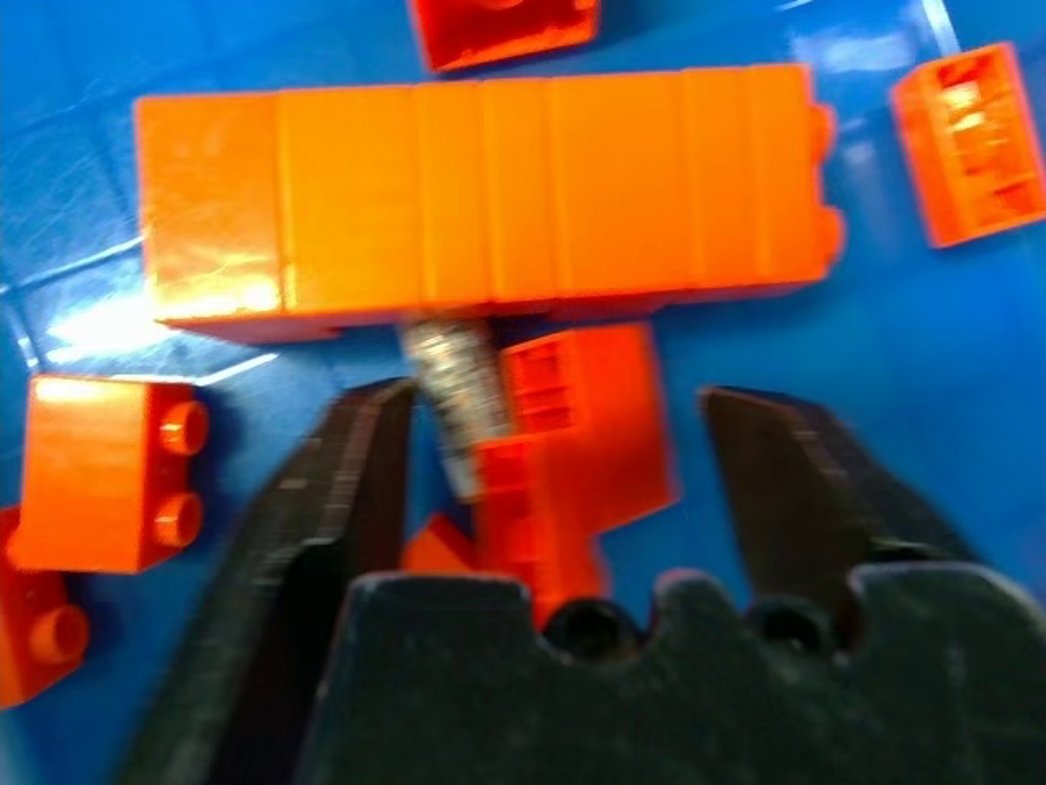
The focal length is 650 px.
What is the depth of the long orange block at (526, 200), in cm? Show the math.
Physical span: about 9.4 cm
Endpoints: (141, 222), (820, 184)
Apparent span = sqrt((820 - 141)^2 + (222 - 184)^2) = 680 px
Depth = focal length * physical span / apparent span = 650 * 9.4 / 680 = 9.0 cm
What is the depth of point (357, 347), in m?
0.114
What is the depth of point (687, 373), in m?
0.117
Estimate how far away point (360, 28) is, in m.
0.115
